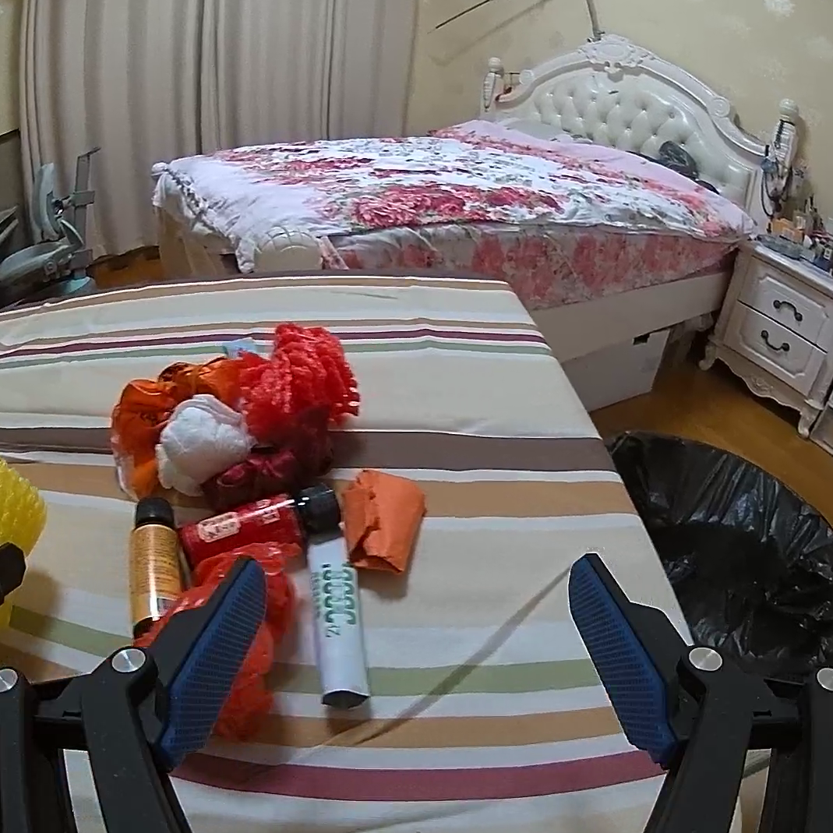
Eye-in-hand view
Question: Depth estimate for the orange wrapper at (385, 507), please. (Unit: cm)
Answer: 20.1 cm

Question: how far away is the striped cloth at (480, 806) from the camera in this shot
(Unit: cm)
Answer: 12.0 cm

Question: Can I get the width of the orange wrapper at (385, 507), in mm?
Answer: 33 mm

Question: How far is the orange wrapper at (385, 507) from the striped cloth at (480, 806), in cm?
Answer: 12.5 cm

